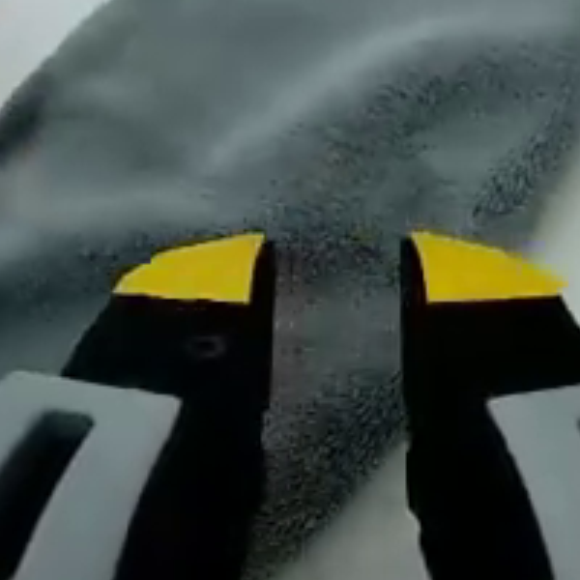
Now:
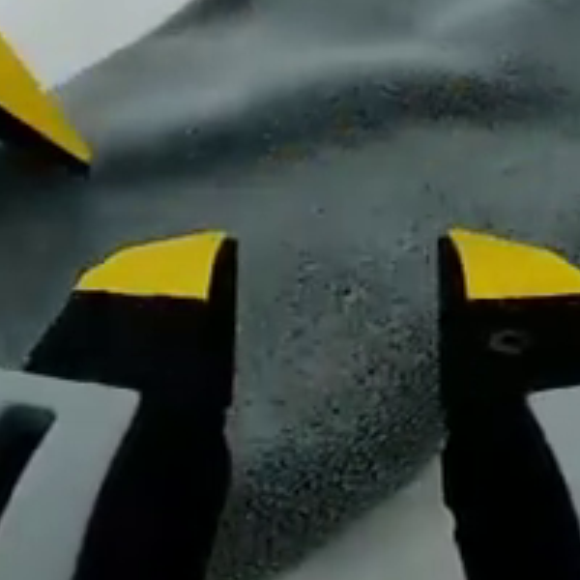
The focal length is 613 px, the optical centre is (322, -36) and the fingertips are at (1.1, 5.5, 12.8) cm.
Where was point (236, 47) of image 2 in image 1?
[19, 186]
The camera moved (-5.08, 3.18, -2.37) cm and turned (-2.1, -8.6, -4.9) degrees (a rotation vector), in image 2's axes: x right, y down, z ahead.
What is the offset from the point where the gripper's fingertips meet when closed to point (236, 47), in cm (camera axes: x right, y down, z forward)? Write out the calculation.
Match in image 1: (19, 186)
Lens distortion: too large to triangulate
Depth by eye ≈ 23.3 cm
Right of the camera = (x − centre x) × depth ÷ focal length = (236 − 322) × 23.3 ÷ 613 = -3.3 cm
Down from the camera = (y − centre y) × depth ÷ focal length = (47 − (-36)) × 23.3 ÷ 613 = 3.2 cm
Offset = (right, down, depth) − fingertips = (-3.3, 3.2, 23.3) − (1.1, 5.5, 12.8) = (-4.4, -2.3, 10.5) cm
Between the fingers? no
